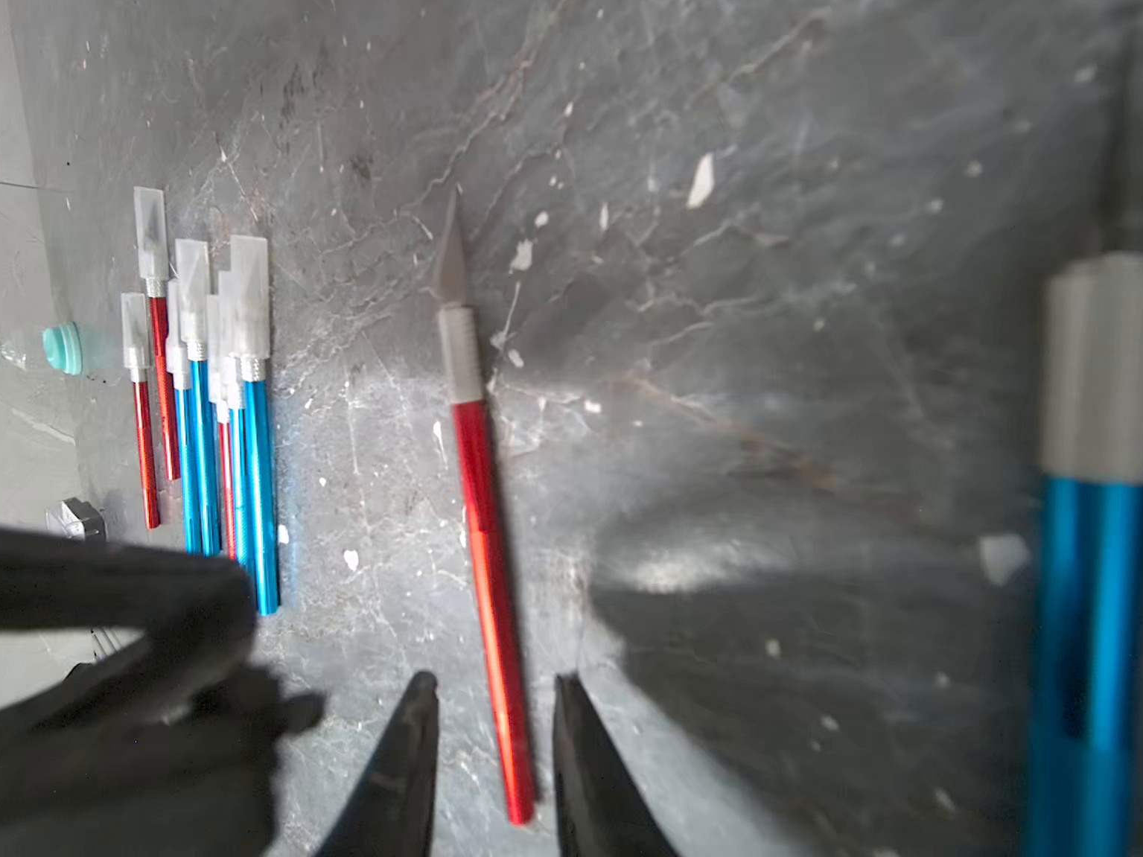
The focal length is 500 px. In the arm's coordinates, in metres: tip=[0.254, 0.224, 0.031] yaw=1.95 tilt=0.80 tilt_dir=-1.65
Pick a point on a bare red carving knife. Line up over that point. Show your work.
Bare red carving knife: at (485, 504)
Going straight down, the gripper lands at: (570, 645)
Error right in the picture ≈ -0.022 m
Error up in the picture ≈ 0.025 m
Picture right, in the arm's axes = (cos(yaw), sin(yaw)) = (cos(1.95), sin(1.95)) = (-0.370, 0.929)
Picture up, in the arm's axes = (-sin(yaw), cos(yaw)) = (-0.929, -0.370)
Move = error right × picture right + error up × picture up = -0.022 × (-0.370, 0.929) + 0.025 × (-0.929, -0.370) = (-0.015, -0.030) m
Goal = tip + move = (0.254, 0.224) + (-0.015, -0.030) = (0.239, 0.194) m
Distance to move = √((-0.015)² + (-0.030)²) = 0.034 m
Lined up to begin with (within 0.02 m)? 0.034 ≥ 0.02, so no
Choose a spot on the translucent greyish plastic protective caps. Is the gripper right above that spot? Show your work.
Translucent greyish plastic protective caps: at (249, 289)
Going straight down, the gripper lands at: (570, 645)
Error right in the picture ≈ -0.130 m
Error up in the picture ≈ 0.077 m
Picture right, in the arm's axes = (cos(yaw), sin(yaw)) = (cos(1.95), sin(1.95)) = (-0.370, 0.929)
Picture up, in the arm's axes = (-sin(yaw), cos(yaw)) = (-0.929, -0.370)
Move = error right × picture right + error up × picture up = -0.130 × (-0.370, 0.929) + 0.077 × (-0.929, -0.370) = (-0.023, -0.149) m
Goal = tip + move = (0.254, 0.224) + (-0.023, -0.149) = (0.231, 0.075) m
Distance to move = √((-0.023)² + (-0.149)²) = 0.151 m
Lined up (within 0.02 m)? 0.151 ≥ 0.02, so no
